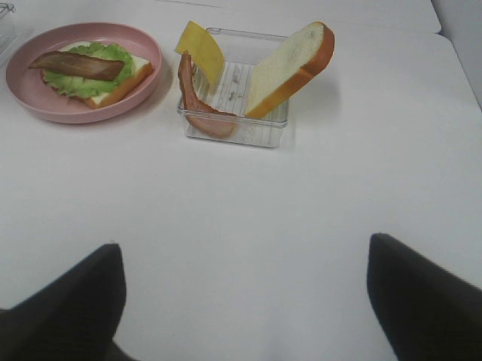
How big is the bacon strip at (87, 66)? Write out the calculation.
True size ~ 12.1 cm
Edges: (37, 58), (119, 72)
Size in the image = sqrt((119 - 37)**2 + (72 - 58)**2) = 83 px
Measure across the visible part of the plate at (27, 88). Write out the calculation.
True size ~ 19.9 cm
Edges: (6, 72), (160, 72)
Size in the image = 160 - 6 = 154 px
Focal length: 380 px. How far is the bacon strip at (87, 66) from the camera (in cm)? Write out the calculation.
Distance = focal length * true size / size in the image = 380 * 12.1 / 83 = 55.4 cm
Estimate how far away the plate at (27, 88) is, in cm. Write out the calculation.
Distance = focal length * true size / size in the image = 380 * 19.9 / 154 = 49.1 cm
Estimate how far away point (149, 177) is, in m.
0.436
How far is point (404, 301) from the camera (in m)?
0.098
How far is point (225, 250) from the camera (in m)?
0.382
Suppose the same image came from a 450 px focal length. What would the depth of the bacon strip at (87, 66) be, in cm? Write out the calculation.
Distance = focal length * true size / size in the image = 450 * 12.1 / 83 = 65.6 cm
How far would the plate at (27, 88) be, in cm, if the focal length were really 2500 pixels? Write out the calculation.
Distance = focal length * true size / size in the image = 2500 * 19.9 / 154 = 323.1 cm
